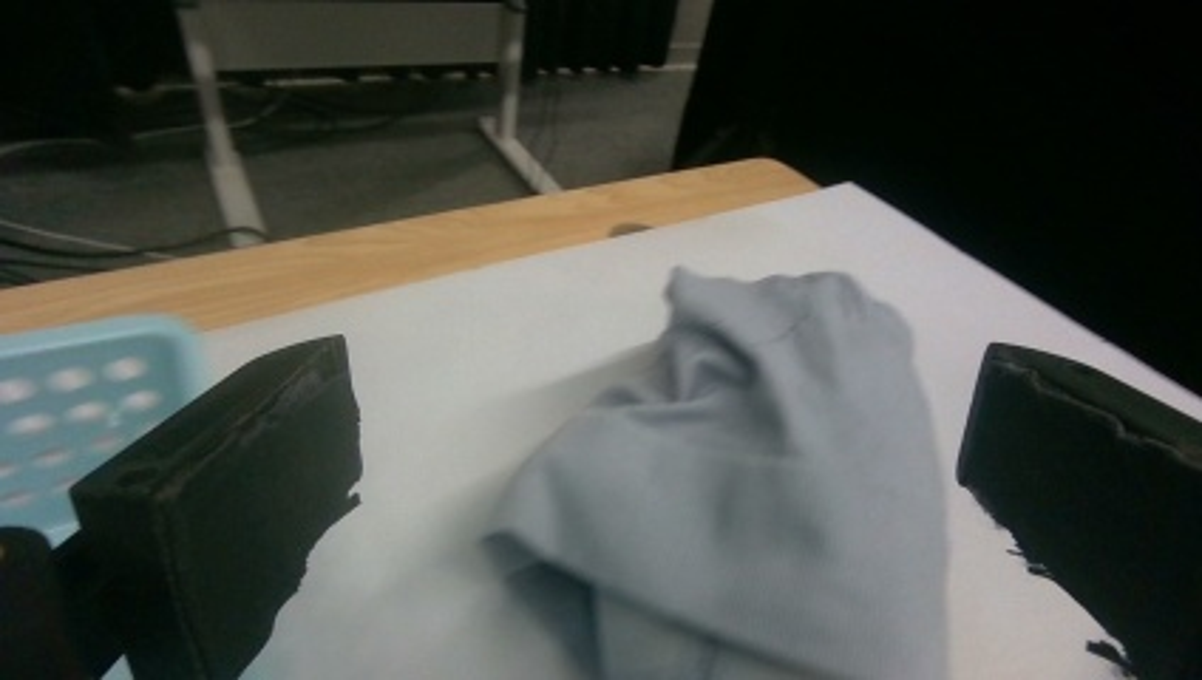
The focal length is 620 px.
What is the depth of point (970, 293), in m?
0.49
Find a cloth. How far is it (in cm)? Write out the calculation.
Position in the image: (752, 468)
Endpoints: (523, 473), (942, 473)
Size in the image = 942 - 523 = 419 px
Real size ~ 14.0 cm
Depth = focal length * real size / size in the image = 620 * 14.0 / 419 = 20.7 cm
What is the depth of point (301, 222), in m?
1.41
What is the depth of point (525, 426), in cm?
31.2
